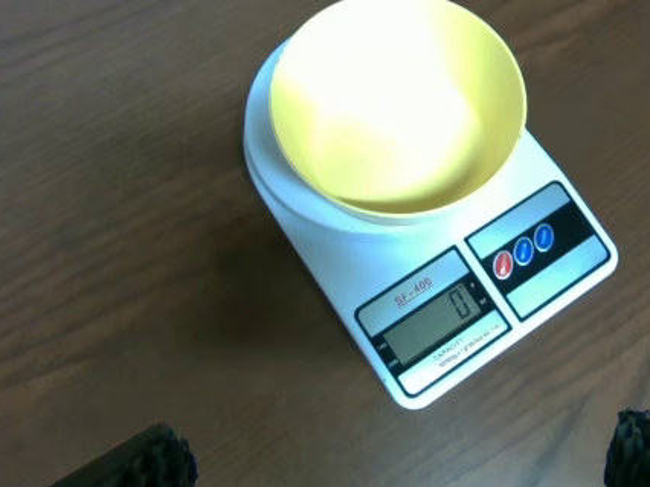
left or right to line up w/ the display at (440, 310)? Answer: Right, no doubt.
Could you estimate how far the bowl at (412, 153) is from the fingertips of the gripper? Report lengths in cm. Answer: About 20.0 cm straight-line.
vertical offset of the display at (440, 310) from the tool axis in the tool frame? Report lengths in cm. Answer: Move 6.2 cm down.
